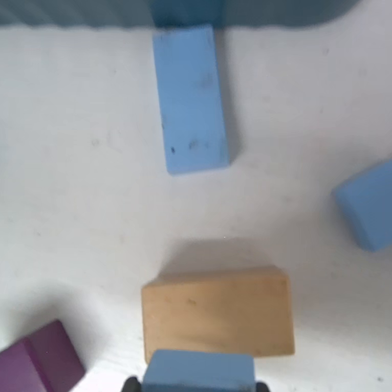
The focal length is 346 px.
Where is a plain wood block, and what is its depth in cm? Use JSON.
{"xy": [217, 314], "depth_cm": 13.6}
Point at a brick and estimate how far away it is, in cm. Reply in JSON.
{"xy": [191, 99], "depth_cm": 15.6}
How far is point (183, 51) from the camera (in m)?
0.157
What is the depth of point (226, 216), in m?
0.166
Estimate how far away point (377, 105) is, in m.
0.165
